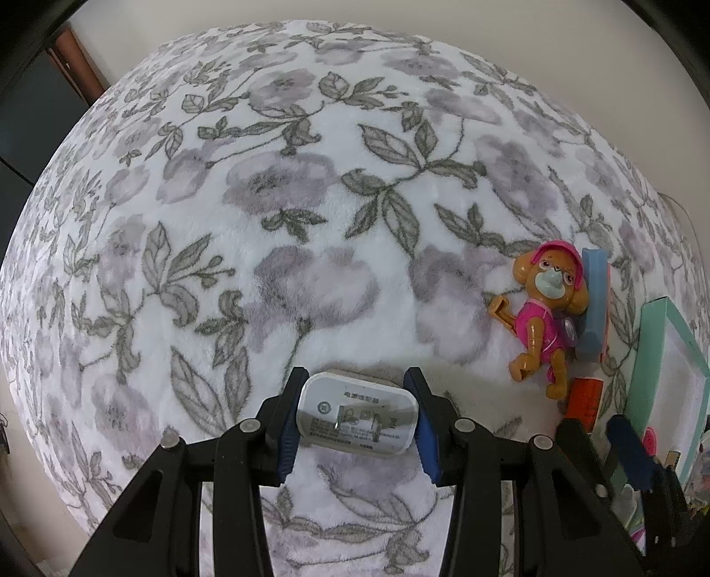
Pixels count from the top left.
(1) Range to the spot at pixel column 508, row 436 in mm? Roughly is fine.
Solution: 122mm
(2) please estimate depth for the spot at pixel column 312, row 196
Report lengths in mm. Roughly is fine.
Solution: 151mm
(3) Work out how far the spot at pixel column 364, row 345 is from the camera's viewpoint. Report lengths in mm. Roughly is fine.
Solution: 134mm
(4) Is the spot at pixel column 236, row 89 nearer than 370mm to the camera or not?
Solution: yes
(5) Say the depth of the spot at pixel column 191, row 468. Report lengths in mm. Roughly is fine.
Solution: 61mm
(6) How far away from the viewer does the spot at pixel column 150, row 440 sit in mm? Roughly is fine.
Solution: 121mm
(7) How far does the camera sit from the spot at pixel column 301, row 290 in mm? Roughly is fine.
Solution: 140mm
